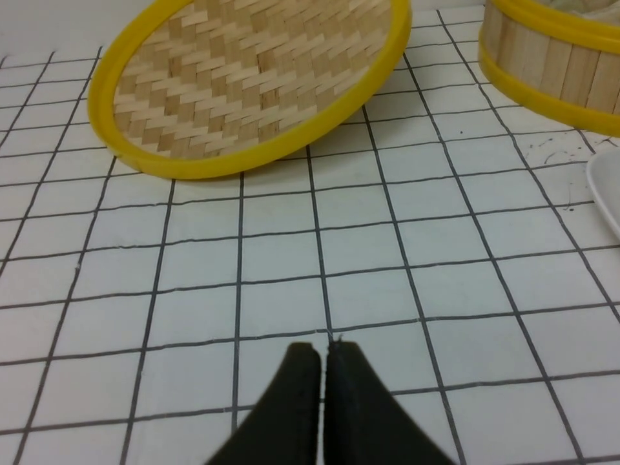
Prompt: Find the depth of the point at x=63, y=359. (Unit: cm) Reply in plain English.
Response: In camera coordinates, the point at x=63, y=359 has a depth of 29.5 centimeters.

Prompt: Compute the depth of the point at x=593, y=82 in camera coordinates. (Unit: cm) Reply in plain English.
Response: Seen from the camera, the point at x=593, y=82 lies at a depth of 39.5 centimeters.

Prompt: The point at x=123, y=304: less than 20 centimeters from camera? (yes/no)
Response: no

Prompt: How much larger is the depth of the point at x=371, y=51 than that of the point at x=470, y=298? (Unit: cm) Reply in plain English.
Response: The distance from the camera to the point at x=371, y=51 minus the distance to the point at x=470, y=298 comes out to 11.0 centimeters.

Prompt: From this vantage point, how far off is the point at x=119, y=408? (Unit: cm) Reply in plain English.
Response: The scene depth at the point at x=119, y=408 is 27.1 centimeters.

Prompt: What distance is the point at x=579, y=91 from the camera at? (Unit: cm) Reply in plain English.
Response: The point at x=579, y=91 lies at roughly 40.4 centimeters from the camera.

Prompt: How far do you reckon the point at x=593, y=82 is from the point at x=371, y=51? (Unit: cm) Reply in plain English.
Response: The point at x=371, y=51 lies at a distance from the point at x=593, y=82 of about 15.1 centimeters.

